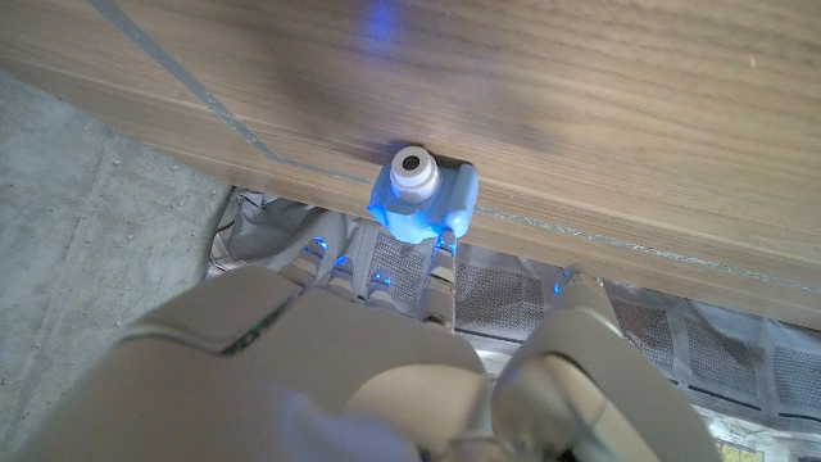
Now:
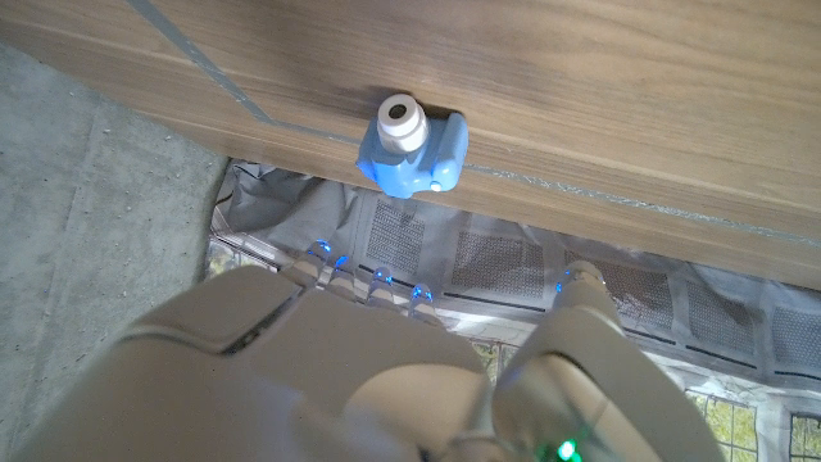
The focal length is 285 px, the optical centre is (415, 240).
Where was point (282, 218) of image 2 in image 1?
[283, 248]
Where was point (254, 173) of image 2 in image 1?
[257, 202]
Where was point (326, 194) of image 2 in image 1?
[327, 224]
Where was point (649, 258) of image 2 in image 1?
[648, 294]
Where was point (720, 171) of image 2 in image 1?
[715, 224]
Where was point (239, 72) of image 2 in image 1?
[253, 119]
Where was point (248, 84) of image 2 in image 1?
[260, 128]
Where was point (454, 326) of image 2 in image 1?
hidden
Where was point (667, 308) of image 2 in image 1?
[668, 346]
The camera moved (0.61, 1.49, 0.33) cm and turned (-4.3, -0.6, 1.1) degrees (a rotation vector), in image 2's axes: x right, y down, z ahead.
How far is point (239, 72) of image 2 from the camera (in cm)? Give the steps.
Match in image 1: (253, 119)
Lens distortion: small, but non-square pixels can throw off triangulation
Depth ≈ 22.2 cm
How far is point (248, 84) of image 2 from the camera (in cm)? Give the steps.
Match in image 1: (260, 128)
Lens distortion: small, but non-square pixels can throw off triangulation
Depth ≈ 23.8 cm
